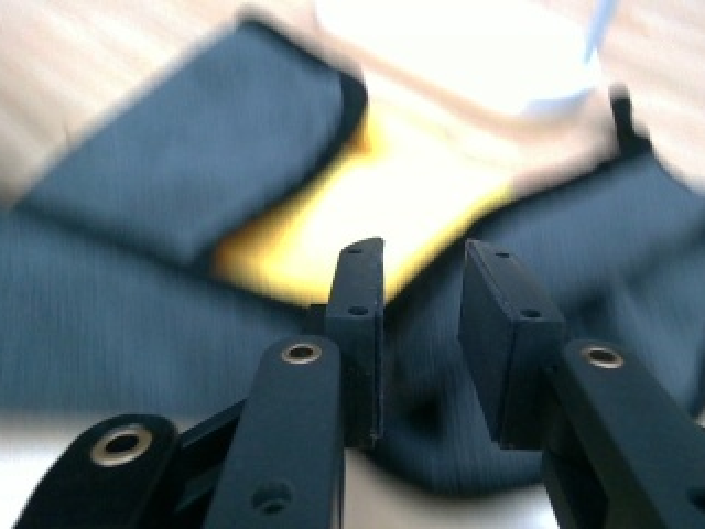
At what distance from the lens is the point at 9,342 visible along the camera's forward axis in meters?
0.17

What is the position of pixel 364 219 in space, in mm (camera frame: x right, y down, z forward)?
(6, -20, 210)

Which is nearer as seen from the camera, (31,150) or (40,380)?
(40,380)

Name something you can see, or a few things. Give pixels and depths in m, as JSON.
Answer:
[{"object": "grey cloth", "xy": [170, 144], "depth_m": 0.228}]

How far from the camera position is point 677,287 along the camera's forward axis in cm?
18.4

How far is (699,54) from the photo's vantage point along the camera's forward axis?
29.1 centimetres

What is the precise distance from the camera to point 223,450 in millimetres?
66

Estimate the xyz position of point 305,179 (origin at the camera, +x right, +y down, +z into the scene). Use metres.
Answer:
(-0.021, -0.039, 0.221)

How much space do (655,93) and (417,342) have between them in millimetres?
222

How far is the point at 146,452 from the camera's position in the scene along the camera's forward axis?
57 mm

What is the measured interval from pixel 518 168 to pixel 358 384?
184 millimetres

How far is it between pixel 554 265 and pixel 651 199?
6.5 centimetres

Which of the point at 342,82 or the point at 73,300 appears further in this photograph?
the point at 342,82

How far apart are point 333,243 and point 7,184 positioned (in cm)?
14.9

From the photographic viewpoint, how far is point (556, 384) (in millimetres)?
67

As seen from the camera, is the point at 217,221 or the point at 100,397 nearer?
the point at 100,397

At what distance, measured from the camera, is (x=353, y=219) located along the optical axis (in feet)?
0.69

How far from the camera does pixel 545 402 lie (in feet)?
0.24
